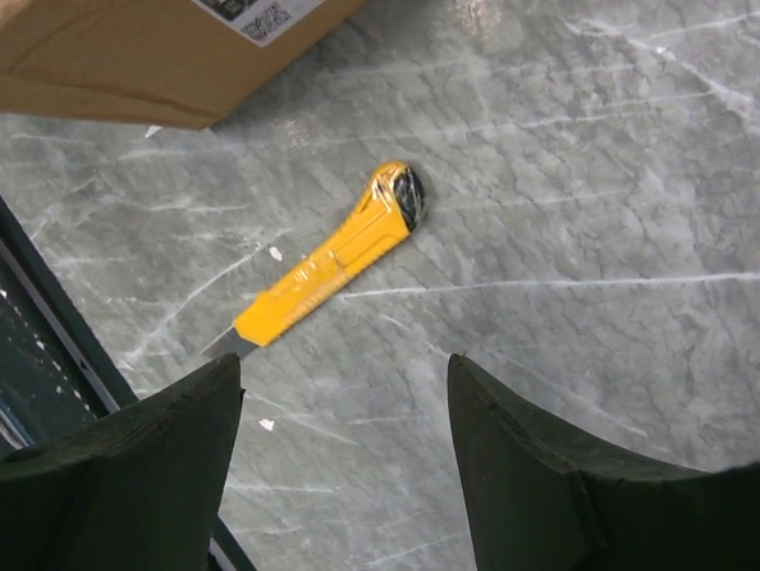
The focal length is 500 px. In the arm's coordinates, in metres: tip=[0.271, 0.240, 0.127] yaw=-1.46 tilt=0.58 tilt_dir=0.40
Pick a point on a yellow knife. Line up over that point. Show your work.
Yellow knife: pixel (326, 272)
Spot straight below the gripper: (395, 270)
Offset right in the image ≈ -0.033 m
Offset up in the image ≈ 0.002 m
Image right, in the arm's axes = (cos(yaw), sin(yaw)) = (cos(-1.46), sin(-1.46)) = (0.111, -0.994)
Image up, in the arm's axes = (-sin(yaw), cos(yaw)) = (0.994, 0.111)
Move = offset right × image right + offset up × image up = -0.033 × (0.111, -0.994) + 0.002 × (0.994, 0.111) = (-0.002, 0.033) m
Target = tip + move = (0.271, 0.240) + (-0.002, 0.033) = (0.269, 0.273) m
Distance to move = √((-0.002)² + 0.033²) = 0.033 m
Already lined up (within 0.02 m)? 0.033 ≥ 0.02, so no
